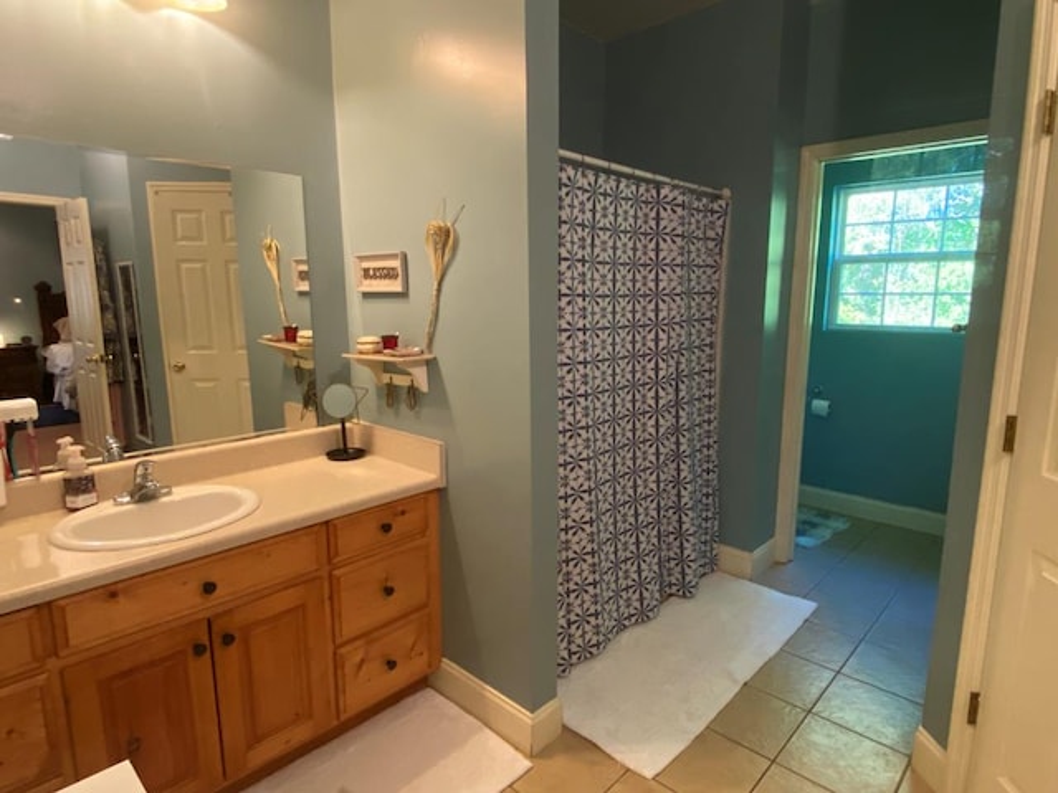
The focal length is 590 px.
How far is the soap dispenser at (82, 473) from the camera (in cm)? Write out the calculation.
Edge pixels: (78, 444), (80, 509)
True span ≈ 18.8 cm
Span in pixels = √((80 - 78)² + (509 - 444)²) = 65 px
Depth = focal length × true span / span in pixels = 590 × 18.8 / 65 = 170.6 cm
